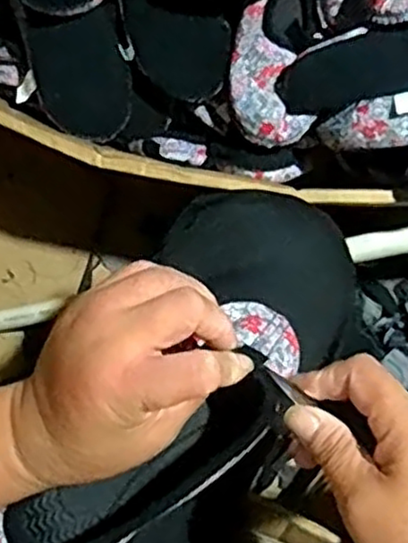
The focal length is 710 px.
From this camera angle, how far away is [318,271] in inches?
17.92

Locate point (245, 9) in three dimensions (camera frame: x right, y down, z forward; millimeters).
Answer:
(41, -255, 679)

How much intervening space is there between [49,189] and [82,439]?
0.58 m

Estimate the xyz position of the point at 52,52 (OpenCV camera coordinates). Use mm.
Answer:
(-151, -219, 709)

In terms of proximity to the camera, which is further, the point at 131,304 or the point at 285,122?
the point at 285,122

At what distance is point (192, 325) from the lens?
0.34 m

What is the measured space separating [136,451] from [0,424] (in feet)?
0.22

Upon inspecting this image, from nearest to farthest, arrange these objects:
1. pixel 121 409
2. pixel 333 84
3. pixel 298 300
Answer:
pixel 121 409, pixel 298 300, pixel 333 84

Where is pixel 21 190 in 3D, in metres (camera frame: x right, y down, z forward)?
(-0.221, -0.099, 0.872)

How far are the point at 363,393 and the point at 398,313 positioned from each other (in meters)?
0.47

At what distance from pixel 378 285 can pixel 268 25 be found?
307 mm

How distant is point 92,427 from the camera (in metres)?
0.33

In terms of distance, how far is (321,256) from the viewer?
459mm

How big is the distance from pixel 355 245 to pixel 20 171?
43.5 centimetres

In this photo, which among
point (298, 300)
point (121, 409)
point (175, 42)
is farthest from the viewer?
point (175, 42)

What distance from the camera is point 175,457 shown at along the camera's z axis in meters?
0.41

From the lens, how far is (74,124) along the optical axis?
2.360 ft

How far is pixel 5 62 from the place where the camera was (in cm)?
74.5

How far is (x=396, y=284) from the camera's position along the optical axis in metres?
0.79

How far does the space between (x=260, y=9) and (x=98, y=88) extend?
17.9 cm

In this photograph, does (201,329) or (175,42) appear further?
(175,42)

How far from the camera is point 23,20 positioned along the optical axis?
2.357 feet

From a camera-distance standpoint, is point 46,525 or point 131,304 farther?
point 46,525
